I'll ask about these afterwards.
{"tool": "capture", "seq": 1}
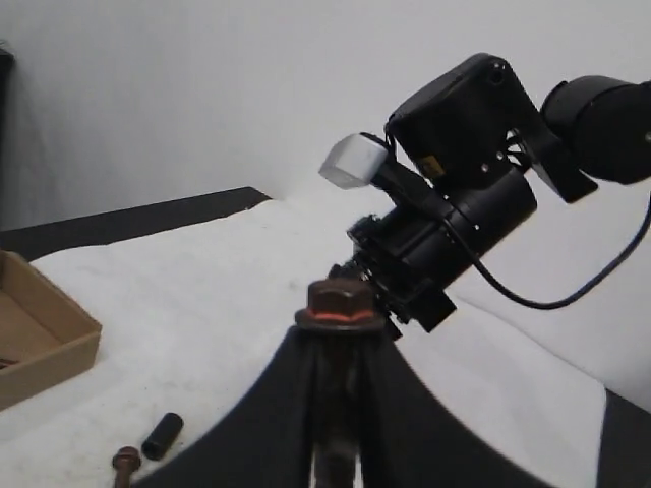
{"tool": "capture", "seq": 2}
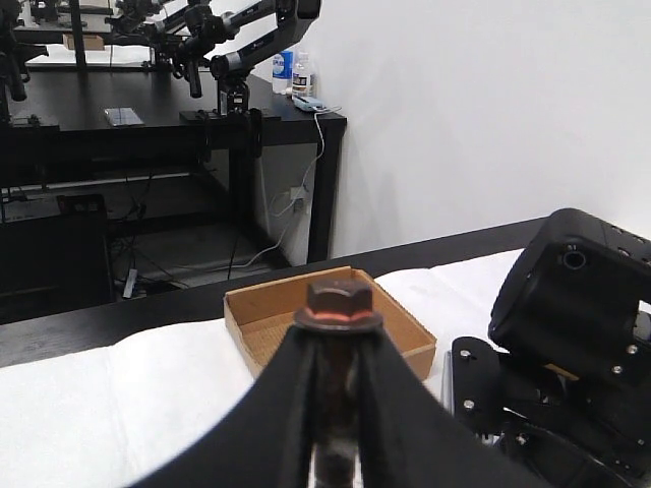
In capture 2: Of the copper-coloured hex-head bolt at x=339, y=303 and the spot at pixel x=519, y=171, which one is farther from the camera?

the spot at pixel x=519, y=171

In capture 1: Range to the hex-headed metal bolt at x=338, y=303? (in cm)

11 cm

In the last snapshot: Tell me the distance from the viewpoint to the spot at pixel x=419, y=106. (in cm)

114 cm

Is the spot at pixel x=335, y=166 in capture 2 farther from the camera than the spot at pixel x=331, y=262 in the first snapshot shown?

yes

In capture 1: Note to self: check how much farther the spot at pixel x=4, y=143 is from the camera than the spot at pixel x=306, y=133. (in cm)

47 cm

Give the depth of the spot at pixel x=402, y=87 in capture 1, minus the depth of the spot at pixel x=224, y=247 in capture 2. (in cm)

-137 cm

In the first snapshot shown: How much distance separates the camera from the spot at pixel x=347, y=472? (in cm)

11 cm

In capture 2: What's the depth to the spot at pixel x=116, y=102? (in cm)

131 cm

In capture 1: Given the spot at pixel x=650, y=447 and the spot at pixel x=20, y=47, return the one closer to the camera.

the spot at pixel x=650, y=447

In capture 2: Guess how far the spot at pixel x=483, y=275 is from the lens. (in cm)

67 cm

